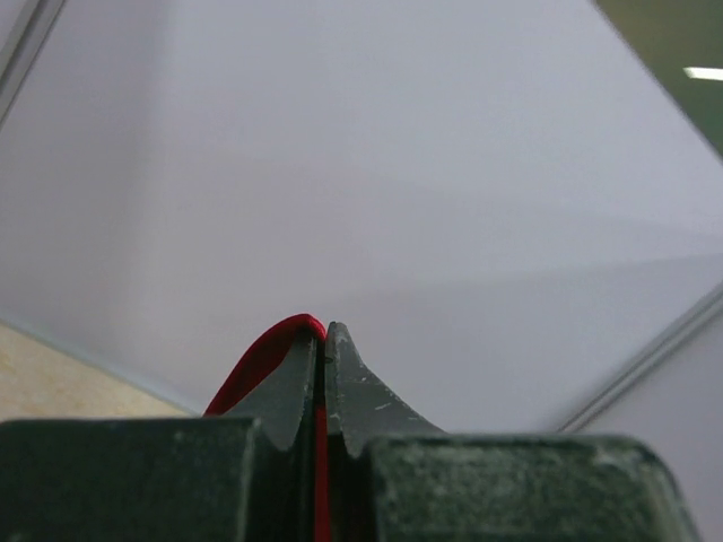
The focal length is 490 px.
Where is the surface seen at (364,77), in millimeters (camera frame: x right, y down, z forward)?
(3, -273, 690)

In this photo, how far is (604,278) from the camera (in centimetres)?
91.6

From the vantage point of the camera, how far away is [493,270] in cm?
87.1

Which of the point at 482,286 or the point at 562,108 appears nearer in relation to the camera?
the point at 562,108

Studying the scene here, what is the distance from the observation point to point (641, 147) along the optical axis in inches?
31.81

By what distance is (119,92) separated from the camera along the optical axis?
0.648 m

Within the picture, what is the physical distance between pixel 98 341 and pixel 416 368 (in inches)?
22.81

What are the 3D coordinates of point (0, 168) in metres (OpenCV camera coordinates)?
(-0.522, -0.148, 0.661)

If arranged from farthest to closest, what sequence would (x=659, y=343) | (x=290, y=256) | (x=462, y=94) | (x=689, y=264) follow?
(x=659, y=343), (x=689, y=264), (x=290, y=256), (x=462, y=94)

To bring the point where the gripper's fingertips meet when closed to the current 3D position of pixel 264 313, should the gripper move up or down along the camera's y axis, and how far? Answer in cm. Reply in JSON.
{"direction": "down", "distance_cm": 5.5}

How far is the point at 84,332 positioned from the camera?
0.798 m

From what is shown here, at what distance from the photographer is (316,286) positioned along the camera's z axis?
835mm

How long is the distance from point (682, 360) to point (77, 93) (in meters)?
1.130

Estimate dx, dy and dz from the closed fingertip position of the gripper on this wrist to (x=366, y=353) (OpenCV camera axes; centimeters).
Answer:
(1.9, 13.6, 76.6)

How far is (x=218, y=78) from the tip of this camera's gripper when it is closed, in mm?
616

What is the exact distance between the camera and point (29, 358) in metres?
0.729

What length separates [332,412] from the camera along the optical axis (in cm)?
8.2

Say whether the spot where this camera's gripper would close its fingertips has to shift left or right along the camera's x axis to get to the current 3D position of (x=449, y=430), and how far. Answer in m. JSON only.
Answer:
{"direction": "right", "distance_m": 0.017}

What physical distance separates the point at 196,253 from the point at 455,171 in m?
0.434

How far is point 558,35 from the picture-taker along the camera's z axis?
0.706 meters

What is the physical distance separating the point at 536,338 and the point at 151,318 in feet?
2.321

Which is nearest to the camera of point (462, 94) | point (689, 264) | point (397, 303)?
point (462, 94)

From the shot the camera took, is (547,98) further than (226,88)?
Yes

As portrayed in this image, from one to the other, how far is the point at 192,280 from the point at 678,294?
0.895 m

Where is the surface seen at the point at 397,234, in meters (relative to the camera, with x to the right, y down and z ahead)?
(0.057, -0.060, 0.812)

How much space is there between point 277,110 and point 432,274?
0.377 metres

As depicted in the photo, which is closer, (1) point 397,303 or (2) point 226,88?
(2) point 226,88
